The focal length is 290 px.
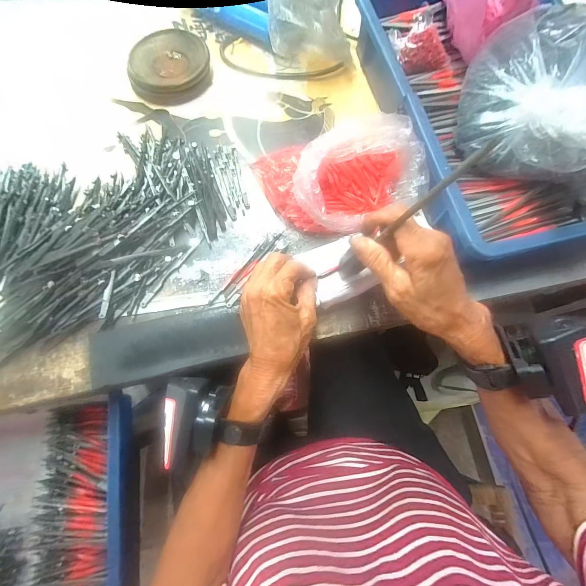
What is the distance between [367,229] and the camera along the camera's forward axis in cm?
24.6

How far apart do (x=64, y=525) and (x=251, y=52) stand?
72.5 cm

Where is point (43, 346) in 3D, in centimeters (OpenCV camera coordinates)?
(-26.9, 5.8, 31.8)

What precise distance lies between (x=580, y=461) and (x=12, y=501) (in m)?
0.673

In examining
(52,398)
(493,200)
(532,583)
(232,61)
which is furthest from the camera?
(232,61)

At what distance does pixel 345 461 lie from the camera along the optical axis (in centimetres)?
32.7

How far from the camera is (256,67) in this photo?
0.462m

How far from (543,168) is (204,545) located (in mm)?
459

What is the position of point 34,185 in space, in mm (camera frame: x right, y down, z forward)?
(-321, -133, 367)

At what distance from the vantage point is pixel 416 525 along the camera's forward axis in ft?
0.767

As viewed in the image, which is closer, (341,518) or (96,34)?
(341,518)

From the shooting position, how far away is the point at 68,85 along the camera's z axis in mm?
437

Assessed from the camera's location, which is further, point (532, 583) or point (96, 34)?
point (96, 34)

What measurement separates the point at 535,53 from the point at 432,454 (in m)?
0.486

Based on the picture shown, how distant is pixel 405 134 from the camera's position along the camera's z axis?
32.2 centimetres

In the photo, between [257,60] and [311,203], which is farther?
[257,60]

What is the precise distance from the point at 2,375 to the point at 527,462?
1.719ft

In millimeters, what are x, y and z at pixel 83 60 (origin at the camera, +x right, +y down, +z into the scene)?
(-323, -358, 454)

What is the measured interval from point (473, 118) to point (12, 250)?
21.07 inches

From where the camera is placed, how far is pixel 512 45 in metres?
0.303

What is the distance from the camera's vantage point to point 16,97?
424 mm

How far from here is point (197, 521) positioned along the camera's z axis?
0.775 ft

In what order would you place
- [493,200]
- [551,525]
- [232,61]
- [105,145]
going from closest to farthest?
[551,525]
[493,200]
[105,145]
[232,61]
